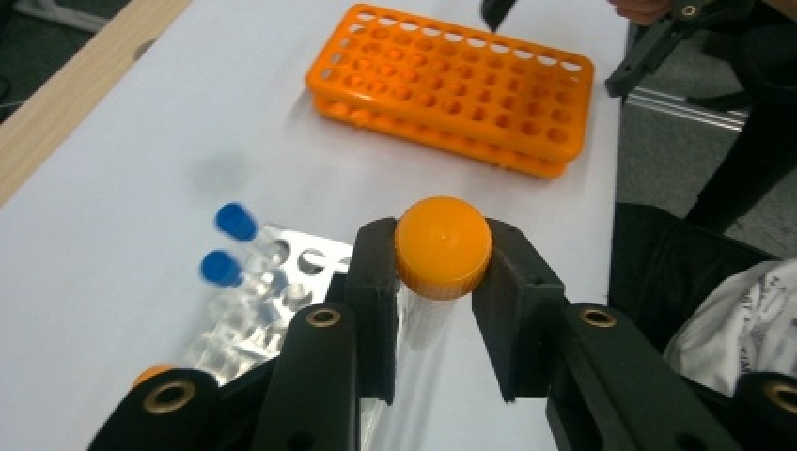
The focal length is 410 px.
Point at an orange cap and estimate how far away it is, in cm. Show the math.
Position in the image: (444, 239)
Endpoints: (443, 198), (443, 299)
Apparent size = 299 − 198 = 101 px
Actual size ≈ 2.4 cm
Distance from the camera = focal length × actual size ÷ apparent size = 410 × 2.4 ÷ 101 = 9.7 cm
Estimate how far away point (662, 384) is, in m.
0.056
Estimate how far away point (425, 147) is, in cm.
38.3
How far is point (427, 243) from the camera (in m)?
0.093
